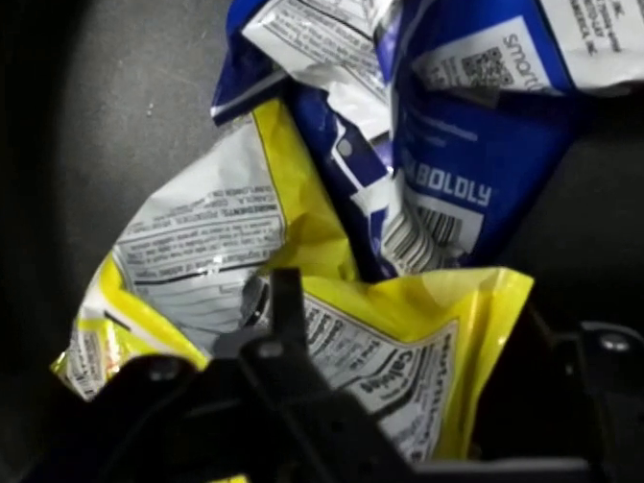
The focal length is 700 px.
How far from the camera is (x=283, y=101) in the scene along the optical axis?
0.181 m

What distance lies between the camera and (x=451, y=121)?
18.9 cm

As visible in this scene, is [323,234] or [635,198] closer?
[323,234]

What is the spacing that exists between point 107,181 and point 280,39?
0.352 ft

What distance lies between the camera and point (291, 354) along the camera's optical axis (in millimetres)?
119

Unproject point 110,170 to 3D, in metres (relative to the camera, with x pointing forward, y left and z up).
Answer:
(0.245, 0.076, 0.025)

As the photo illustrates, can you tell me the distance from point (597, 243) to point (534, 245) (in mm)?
17

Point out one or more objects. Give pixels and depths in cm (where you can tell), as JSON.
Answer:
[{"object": "blue chip bag", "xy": [488, 155], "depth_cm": 19.1}, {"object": "yellow chip bag", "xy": [209, 230]}]

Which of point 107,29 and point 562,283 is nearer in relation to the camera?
point 562,283

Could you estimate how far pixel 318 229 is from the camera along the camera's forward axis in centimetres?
17.6

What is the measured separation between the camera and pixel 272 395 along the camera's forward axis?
10.6 cm

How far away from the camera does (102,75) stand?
0.241 meters

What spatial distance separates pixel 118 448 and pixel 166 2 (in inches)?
6.90

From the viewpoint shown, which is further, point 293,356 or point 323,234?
point 323,234

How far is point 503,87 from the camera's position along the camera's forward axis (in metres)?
0.179

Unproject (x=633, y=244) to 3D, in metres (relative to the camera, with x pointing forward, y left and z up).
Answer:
(0.199, -0.085, -0.001)

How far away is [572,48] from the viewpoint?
0.169m
